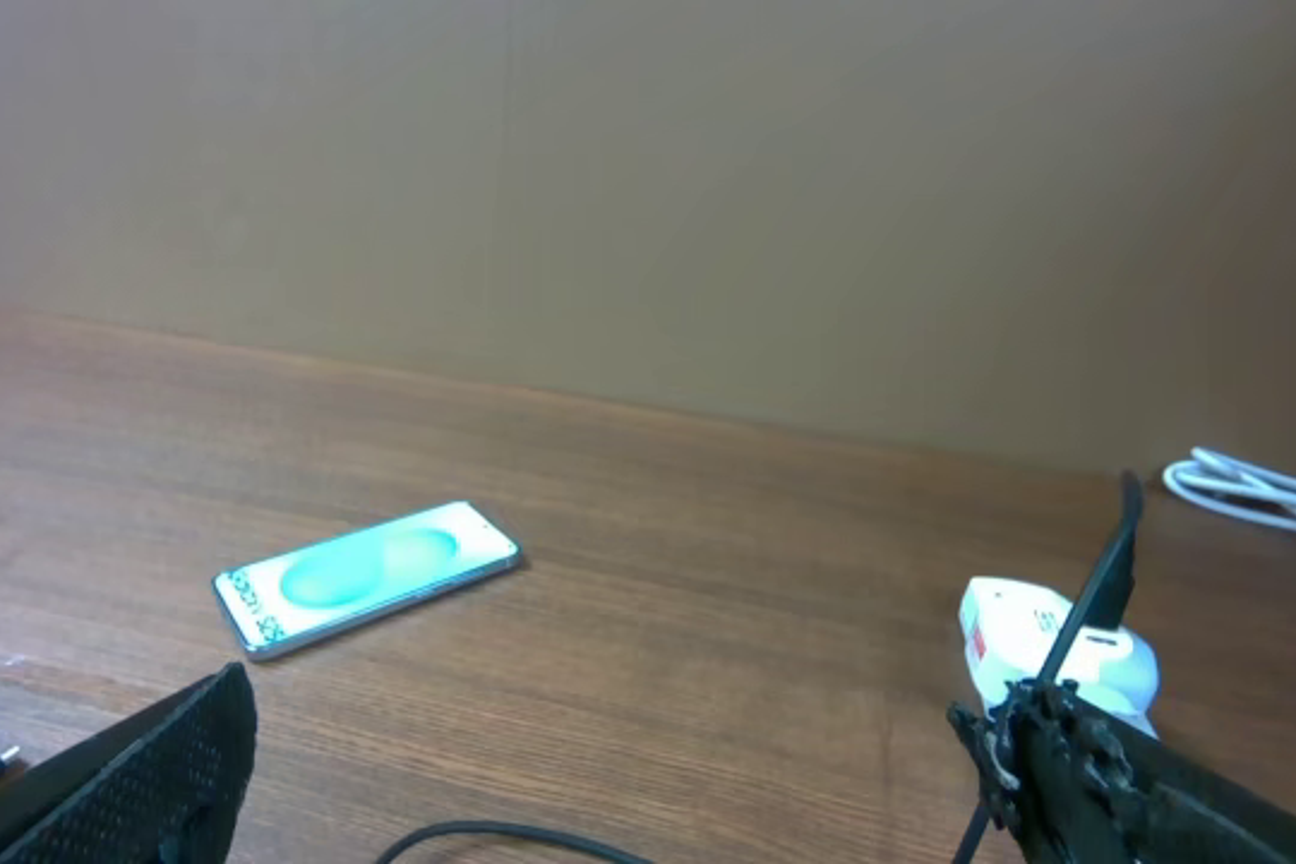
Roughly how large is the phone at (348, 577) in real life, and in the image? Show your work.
Actual span ≈ 14.0 cm
Edges: (232, 621), (491, 525)
Span in the image = √((491 - 232)² + (621 - 525)²) = 276 px
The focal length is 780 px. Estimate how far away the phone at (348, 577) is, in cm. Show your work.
Distance = focal length · actual span / span in the image = 780 · 14.0 / 276 = 39.6 cm
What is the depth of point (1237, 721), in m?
0.370
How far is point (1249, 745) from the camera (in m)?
0.356
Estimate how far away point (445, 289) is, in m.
0.646
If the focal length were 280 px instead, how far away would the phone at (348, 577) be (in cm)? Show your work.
Distance = focal length · actual span / span in the image = 280 · 14.0 / 276 = 14.2 cm
